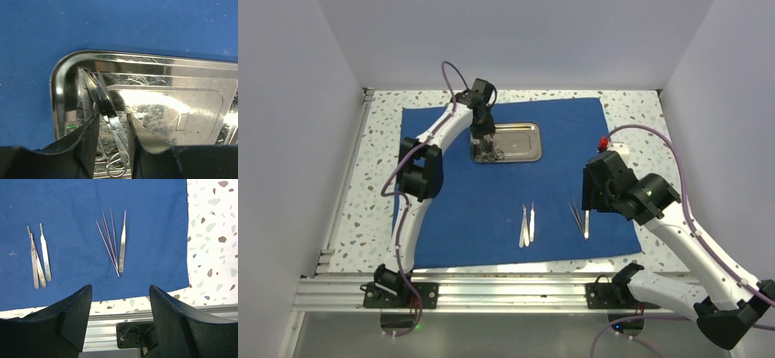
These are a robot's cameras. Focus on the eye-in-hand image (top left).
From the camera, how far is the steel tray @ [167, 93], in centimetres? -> 16.6 cm
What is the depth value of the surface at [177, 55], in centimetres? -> 15.1 cm
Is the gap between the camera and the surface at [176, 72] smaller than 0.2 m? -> yes
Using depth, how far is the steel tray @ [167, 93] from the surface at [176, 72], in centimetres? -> 2.5 cm
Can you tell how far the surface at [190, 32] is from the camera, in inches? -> 5.7 in
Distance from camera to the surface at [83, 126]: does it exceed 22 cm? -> no
